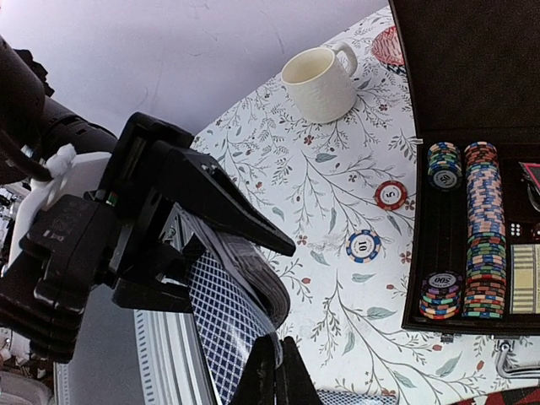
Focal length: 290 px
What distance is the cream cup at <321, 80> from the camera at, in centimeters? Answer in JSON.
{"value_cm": 36.9}
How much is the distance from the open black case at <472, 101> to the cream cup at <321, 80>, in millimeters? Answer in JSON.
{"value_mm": 202}
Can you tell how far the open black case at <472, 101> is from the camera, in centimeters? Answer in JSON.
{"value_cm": 25.1}
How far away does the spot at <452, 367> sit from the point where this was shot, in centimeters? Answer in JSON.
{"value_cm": 20.3}
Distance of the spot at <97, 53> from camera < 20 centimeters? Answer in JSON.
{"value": false}
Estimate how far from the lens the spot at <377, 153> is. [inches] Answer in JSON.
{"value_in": 14.3}
